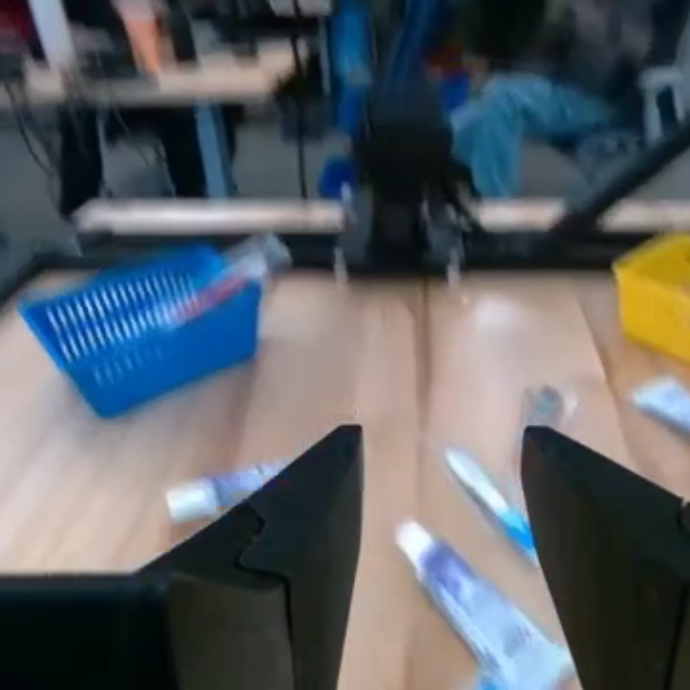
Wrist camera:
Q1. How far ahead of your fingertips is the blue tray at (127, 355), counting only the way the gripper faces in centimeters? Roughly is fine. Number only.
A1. 30

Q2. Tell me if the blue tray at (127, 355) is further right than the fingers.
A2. No

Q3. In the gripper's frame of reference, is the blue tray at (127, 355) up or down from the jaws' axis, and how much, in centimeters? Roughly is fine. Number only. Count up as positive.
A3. -9

